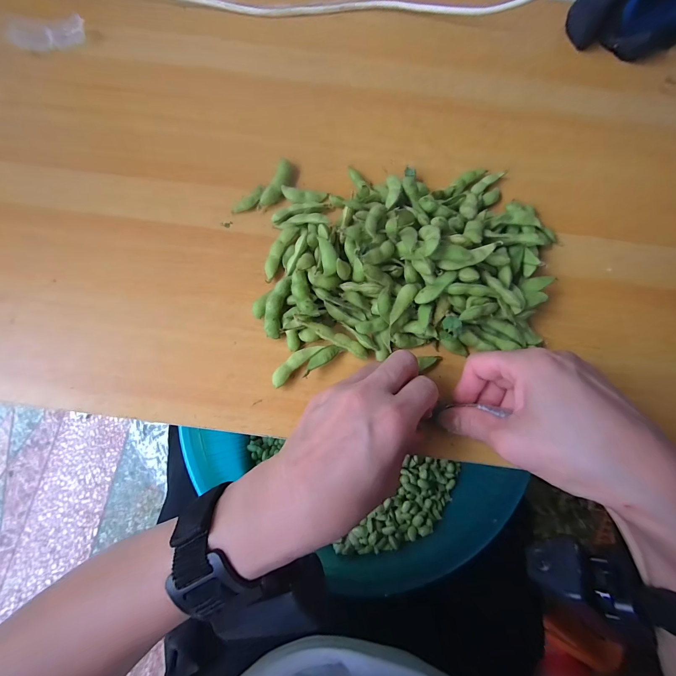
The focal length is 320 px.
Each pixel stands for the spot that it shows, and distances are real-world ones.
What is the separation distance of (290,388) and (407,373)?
9.7 cm

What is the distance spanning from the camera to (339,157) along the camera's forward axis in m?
0.330

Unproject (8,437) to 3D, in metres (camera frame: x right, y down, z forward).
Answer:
(-0.979, 0.296, 0.950)

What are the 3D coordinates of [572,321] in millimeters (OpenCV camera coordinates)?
(216, -15, 294)

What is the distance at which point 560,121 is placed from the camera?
1.158 feet

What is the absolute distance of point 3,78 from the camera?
344 millimetres

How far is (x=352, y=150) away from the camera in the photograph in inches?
13.08

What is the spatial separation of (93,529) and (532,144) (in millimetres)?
1260

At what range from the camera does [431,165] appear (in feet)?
1.067

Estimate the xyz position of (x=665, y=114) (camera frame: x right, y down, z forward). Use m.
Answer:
(0.367, -0.251, 0.358)

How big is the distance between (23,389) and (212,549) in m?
0.210

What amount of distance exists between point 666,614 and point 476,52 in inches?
20.75

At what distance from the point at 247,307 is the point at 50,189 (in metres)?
0.219

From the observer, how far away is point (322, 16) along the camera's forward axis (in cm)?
39.6

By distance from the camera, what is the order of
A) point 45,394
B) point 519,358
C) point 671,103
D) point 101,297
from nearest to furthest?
1. point 519,358
2. point 45,394
3. point 101,297
4. point 671,103

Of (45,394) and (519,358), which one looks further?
(45,394)

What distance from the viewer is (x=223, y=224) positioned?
0.977 ft

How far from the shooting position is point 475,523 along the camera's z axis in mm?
351

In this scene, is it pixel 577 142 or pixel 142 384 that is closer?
pixel 142 384

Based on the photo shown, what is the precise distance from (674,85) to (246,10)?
0.523 meters

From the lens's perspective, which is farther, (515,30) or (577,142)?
(515,30)

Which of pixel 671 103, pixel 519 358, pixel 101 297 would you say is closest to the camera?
pixel 519 358

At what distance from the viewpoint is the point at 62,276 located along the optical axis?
0.273 m
